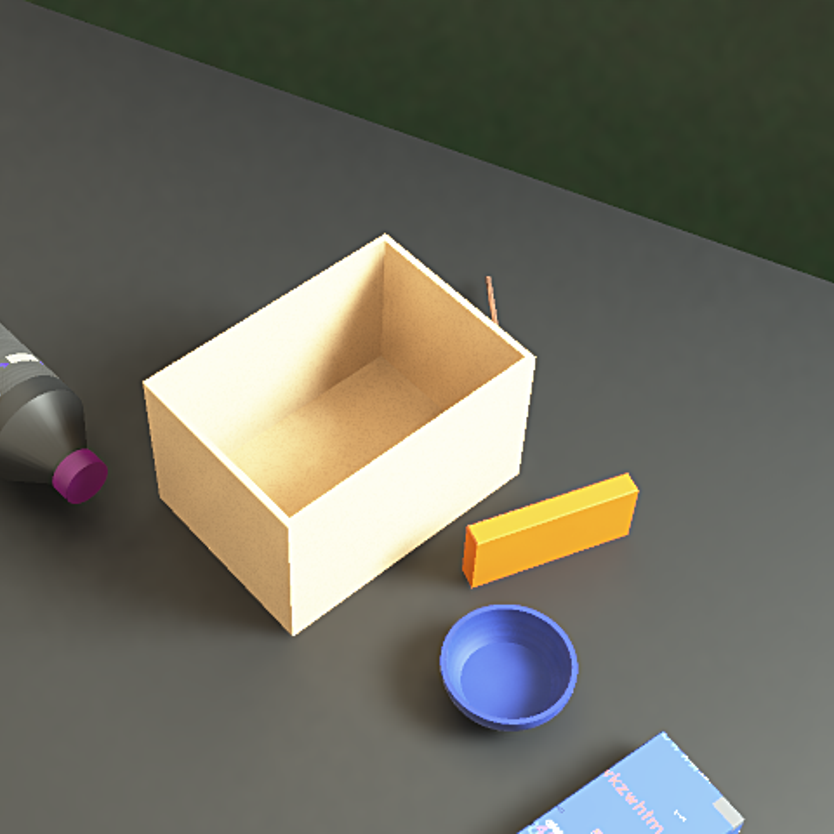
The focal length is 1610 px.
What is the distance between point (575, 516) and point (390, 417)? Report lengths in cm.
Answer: 14.7 cm.
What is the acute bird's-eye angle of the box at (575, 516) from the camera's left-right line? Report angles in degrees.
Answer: 23 deg.
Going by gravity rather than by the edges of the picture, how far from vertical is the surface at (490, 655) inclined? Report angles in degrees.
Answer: 90 deg.
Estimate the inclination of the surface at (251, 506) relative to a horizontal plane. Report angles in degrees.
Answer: 90 deg.
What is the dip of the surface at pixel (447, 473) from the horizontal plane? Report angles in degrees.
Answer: 90 deg.
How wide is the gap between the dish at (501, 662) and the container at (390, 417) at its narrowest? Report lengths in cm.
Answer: 6.2 cm.
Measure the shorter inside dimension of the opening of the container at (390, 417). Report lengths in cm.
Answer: 11.8 cm.
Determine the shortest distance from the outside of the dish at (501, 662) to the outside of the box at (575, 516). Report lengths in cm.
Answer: 2.7 cm.
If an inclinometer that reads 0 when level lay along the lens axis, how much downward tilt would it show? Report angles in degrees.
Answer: 51 deg.
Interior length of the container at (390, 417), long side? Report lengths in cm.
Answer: 16.9 cm.
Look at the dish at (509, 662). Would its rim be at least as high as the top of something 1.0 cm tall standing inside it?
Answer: Yes.
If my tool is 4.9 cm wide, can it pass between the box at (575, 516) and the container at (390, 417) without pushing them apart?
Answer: No.
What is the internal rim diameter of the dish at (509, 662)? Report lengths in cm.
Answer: 6.8 cm.
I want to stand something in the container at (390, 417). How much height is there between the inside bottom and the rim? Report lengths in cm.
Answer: 10.4 cm.
